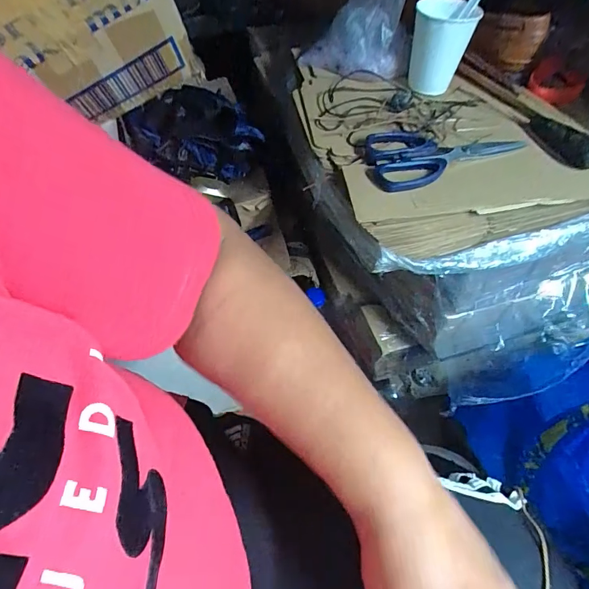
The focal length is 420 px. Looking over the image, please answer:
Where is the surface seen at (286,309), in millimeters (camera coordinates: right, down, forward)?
(-5, 9, 264)

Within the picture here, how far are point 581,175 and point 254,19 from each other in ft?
2.170

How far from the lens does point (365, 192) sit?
43.5 centimetres

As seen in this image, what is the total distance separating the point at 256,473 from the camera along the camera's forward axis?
314 millimetres

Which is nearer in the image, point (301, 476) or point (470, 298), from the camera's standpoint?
point (301, 476)

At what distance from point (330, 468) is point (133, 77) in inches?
16.22

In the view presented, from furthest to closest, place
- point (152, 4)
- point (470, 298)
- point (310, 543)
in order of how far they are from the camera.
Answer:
point (470, 298)
point (152, 4)
point (310, 543)

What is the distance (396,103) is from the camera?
0.496m

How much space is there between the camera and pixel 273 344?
25.1 centimetres

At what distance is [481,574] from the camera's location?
22.1cm

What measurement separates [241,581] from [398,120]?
46.5 cm

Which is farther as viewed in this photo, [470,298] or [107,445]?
[470,298]

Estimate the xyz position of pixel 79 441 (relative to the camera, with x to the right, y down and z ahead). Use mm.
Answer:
(-72, 49, 141)

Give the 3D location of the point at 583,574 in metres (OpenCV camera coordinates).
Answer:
(0.342, 0.332, 0.501)

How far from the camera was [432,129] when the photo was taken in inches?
19.12

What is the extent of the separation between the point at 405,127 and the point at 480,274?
0.619 ft

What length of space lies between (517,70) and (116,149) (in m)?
0.515

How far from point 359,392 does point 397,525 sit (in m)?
0.071

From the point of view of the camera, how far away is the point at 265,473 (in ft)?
1.028

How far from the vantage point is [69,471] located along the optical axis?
135mm

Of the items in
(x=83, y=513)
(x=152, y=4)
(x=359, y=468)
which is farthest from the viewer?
(x=152, y=4)

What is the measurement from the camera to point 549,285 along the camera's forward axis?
0.473 m

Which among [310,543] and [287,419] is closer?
[287,419]
